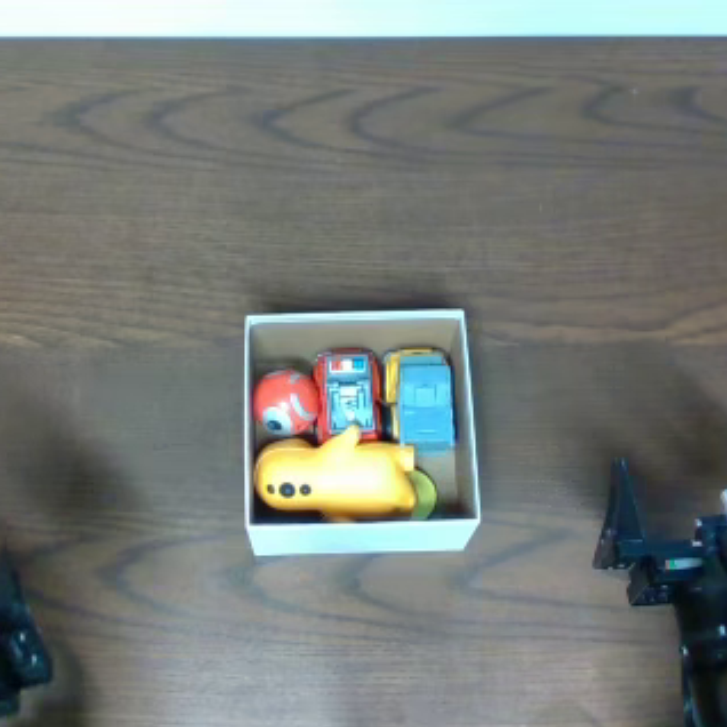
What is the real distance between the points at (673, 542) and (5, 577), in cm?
43.1
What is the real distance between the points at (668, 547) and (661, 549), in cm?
0.5
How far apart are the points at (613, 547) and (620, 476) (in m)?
0.063
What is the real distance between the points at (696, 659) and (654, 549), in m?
0.077
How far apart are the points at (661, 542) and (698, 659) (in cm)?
8.0
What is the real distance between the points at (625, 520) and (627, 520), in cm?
0.2
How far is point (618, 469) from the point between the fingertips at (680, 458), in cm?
5.2
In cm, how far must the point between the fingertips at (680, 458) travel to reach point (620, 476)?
5.4
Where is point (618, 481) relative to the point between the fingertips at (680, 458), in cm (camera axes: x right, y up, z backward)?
-5.2, -1.5, 2.2
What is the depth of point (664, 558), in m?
0.693
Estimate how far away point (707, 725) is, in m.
0.669
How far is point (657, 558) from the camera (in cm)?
69.3
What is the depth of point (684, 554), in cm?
69.4
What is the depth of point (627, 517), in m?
0.713
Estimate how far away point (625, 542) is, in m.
0.700
